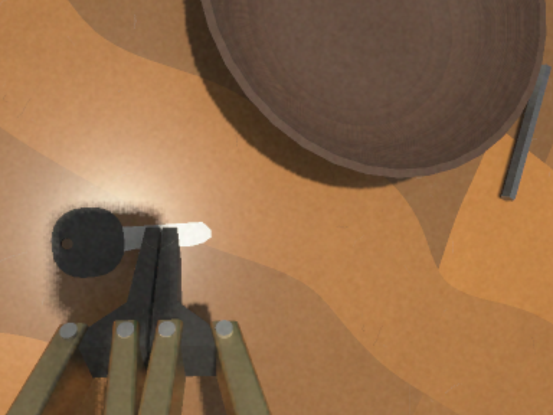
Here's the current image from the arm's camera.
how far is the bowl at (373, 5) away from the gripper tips 13.6 centimeters
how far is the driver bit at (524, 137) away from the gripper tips 17.1 centimeters
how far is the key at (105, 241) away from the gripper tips 2.1 centimeters
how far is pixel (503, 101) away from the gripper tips 14.4 centimeters
